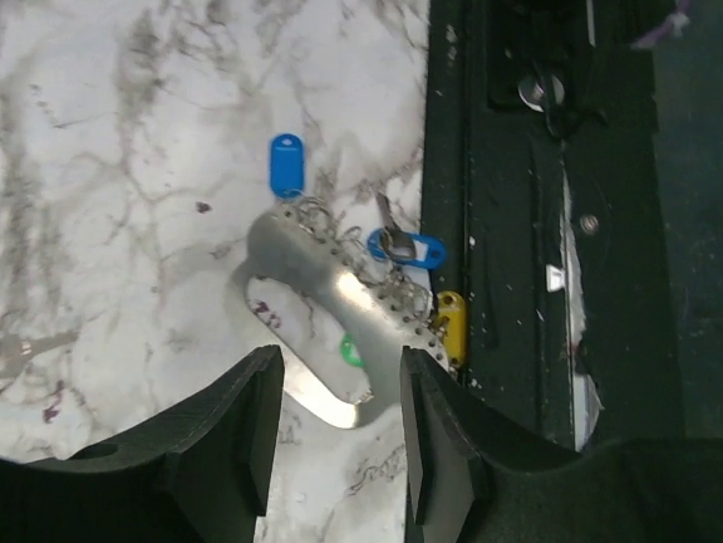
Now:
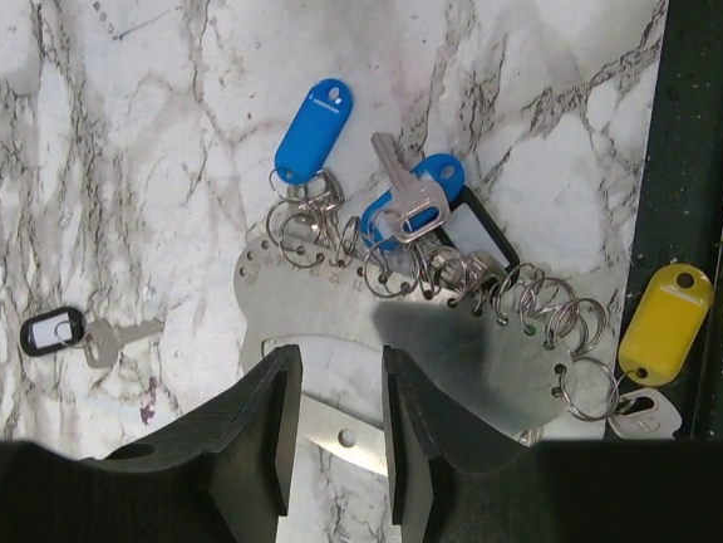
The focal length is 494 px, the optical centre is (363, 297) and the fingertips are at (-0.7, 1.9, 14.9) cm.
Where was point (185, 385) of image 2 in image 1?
[94, 383]
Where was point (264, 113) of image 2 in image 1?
[179, 184]
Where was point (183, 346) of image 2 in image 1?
[95, 351]
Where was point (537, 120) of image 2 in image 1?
[360, 194]
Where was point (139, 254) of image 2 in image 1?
[60, 280]
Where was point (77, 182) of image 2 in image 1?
[2, 226]
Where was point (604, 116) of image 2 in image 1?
[396, 194]
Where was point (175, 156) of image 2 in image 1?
[101, 208]
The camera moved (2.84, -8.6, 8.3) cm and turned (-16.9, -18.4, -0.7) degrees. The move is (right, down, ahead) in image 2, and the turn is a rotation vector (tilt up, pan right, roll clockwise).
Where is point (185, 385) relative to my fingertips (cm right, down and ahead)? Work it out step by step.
Match in image 1: (94, 383)
Lens distortion: small
With the camera's turn undone = (94, 383) rotated by (16.9, 18.4, 0.7) degrees = (276, 232)
Shift in y = 232 - 385 = -153 px
Pixels from centre = 232 - 297 = -65 px
Depth = (focal length * move down - pixels from centre * move ahead) / shift = (494 * (-8.6) - (-65) * 8.3) / (-153) = (-4248.4 - (-539.5)) / (-153) = -3708.9 / (-153) = 24.2 cm
Right of the camera = (x - centre x) * depth / focal length = (185 - 363) * 24.2 / 494 = -8.7 cm
Down from the camera = (y - centre y) * depth / focal length = (385 - 297) * 24.2 / 494 = 4.3 cm
From the fingertips = (right, down, depth) - fingertips = (-8.7, 4.3, 24.2) - (-0.7, 1.9, 14.9) = (-8.0, 2.4, 9.3) cm
If I closed now, would that point be between the fingertips? no
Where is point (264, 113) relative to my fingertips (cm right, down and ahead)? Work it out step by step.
Match in image 1: (179, 184)
Lens distortion: small
With the camera's turn undone = (179, 184) rotated by (16.9, 18.4, 0.7) degrees = (338, 26)
Shift in y = 26 - 113 = -87 px
Pixels from centre = 26 - 297 = -271 px
Depth = (focal length * move down - pixels from centre * move ahead) / shift = (494 * (-8.6) - (-271) * 8.3) / (-87) = (-4248.4 - (-2249.3)) / (-87) = -1999.1 / (-87) = 23.0 cm
Right of the camera = (x - centre x) * depth / focal length = (264 - 363) * 23.0 / 494 = -4.6 cm
Down from the camera = (y - centre y) * depth / focal length = (113 - 297) * 23.0 / 494 = -8.6 cm
From the fingertips = (right, down, depth) - fingertips = (-4.6, -8.6, 23.0) - (-0.7, 1.9, 14.9) = (-3.9, -10.5, 8.1) cm
If I closed now, would that point be between the fingertips? no
